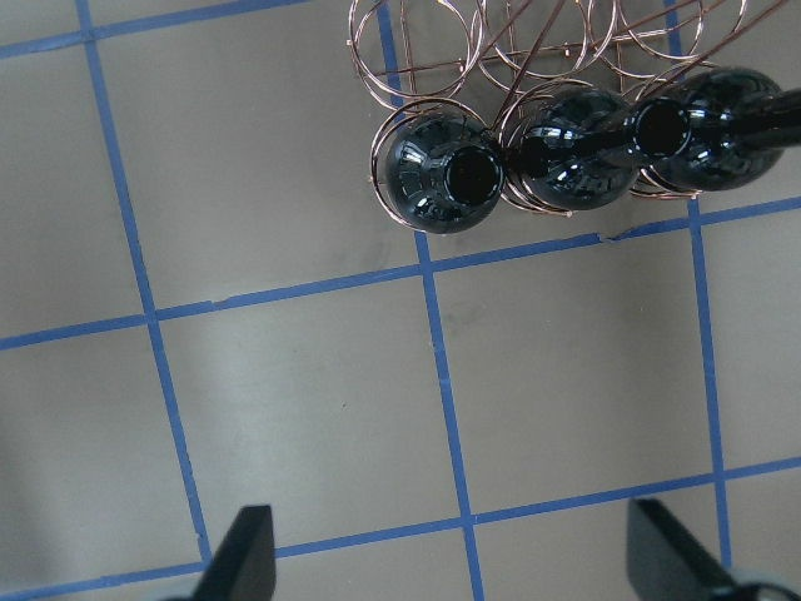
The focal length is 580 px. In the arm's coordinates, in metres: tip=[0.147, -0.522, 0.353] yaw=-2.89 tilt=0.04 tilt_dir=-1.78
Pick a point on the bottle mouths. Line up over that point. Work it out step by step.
Bottle mouths: at (456, 174)
Going straight down, the gripper lands at: (411, 334)
Gap right in the image ≈ 0.015 m
Gap up in the image ≈ 0.103 m
Image right, in the arm's axes = (cos(yaw), sin(yaw)) = (cos(-2.89), sin(-2.89)) = (-0.969, -0.249)
Image up, in the arm's axes = (-sin(yaw), cos(yaw)) = (0.249, -0.969)
Move = gap right · image right + gap up · image up = 0.015 · (-0.969, -0.249) + 0.103 · (0.249, -0.969) = (0.011, -0.104) m
Goal = tip + move = (0.147, -0.522) + (0.011, -0.104) = (0.158, -0.626) m
Distance to move = √(0.011² + (-0.104)²) = 0.105 m
Lined up before moving (within 0.02 m)? 0.105 ≥ 0.02, so no
